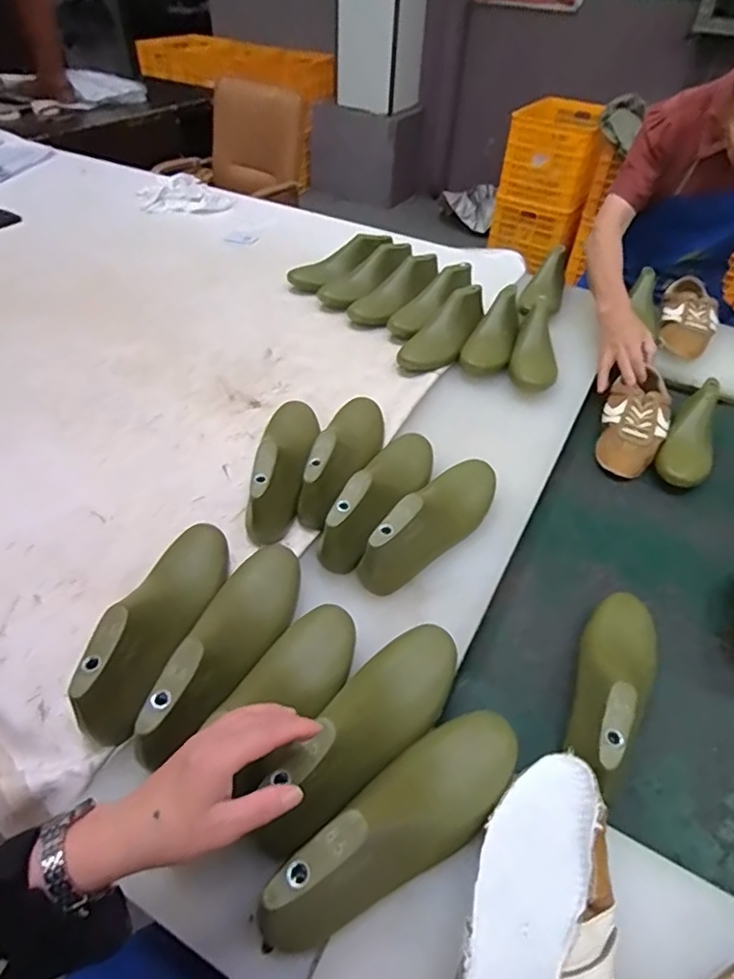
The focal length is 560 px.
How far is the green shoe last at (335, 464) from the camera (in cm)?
76.2
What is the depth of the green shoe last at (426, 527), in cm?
68.9
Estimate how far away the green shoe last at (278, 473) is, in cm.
75.0
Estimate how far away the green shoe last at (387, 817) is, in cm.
45.1
